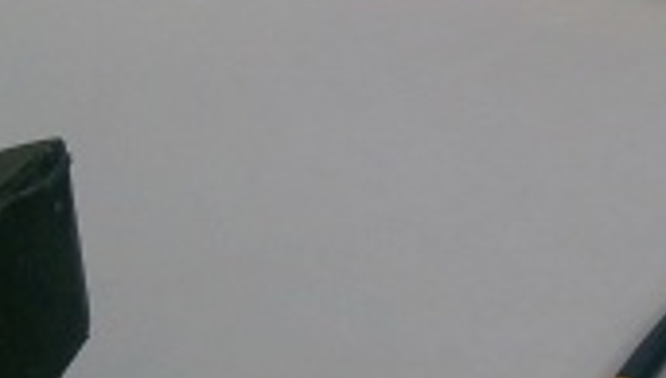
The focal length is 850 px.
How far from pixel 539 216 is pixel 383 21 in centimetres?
13.6

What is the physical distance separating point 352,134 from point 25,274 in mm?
204

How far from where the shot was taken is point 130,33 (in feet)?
1.049

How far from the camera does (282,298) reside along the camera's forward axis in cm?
21.6

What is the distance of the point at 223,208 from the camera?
0.242 meters

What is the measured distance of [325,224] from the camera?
24.2cm

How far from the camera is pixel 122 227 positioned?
0.230 m

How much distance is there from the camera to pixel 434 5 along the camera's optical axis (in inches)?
15.01

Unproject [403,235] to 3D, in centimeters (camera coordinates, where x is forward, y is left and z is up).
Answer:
(24.1, -2.0, -1.3)

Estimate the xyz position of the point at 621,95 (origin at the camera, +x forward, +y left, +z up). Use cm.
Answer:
(32.9, -11.6, 3.7)

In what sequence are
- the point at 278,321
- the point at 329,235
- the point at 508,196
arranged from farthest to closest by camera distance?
the point at 508,196
the point at 329,235
the point at 278,321

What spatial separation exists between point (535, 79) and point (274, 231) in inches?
5.81

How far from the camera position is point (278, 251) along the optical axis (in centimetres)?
23.0

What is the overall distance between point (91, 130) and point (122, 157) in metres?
0.018

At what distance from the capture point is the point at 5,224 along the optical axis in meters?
0.079

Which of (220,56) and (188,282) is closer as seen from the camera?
(188,282)

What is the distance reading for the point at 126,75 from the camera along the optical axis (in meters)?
0.295

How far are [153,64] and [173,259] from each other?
0.105 metres

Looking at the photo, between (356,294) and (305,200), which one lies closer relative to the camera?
(356,294)

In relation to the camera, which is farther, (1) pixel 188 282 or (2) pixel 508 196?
(2) pixel 508 196

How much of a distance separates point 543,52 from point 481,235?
13.9 cm

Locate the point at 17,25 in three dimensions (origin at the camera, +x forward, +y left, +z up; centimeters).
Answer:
(31.4, 11.3, 5.9)

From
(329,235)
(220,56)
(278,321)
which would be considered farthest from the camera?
(220,56)
